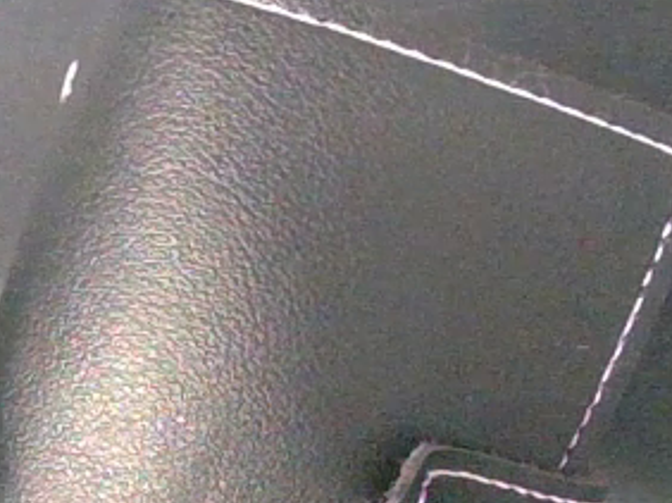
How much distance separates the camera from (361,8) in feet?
0.318

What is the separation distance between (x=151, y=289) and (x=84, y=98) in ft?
0.075

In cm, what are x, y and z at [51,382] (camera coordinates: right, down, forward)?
(-3.0, 1.4, 10.1)

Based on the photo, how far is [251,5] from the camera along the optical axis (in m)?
0.097

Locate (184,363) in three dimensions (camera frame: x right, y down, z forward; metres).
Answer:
(-0.016, 0.012, 0.098)

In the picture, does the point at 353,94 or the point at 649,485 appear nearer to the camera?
the point at 353,94

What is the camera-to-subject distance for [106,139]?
0.327 feet

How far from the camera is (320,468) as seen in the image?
9.9 centimetres

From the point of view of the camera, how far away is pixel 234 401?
98 millimetres

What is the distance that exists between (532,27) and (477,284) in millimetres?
90

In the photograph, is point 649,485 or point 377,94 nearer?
point 377,94

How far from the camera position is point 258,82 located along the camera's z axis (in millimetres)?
96

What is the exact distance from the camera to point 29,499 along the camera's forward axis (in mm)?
101

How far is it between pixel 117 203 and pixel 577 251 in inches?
1.94

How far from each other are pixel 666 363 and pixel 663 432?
0.012 m

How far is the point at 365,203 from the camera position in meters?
0.097

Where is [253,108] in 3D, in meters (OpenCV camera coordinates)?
(-0.008, -0.015, 0.096)

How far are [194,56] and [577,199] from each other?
4.3 centimetres

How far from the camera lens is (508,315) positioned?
0.100m

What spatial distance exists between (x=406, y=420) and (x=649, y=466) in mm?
76
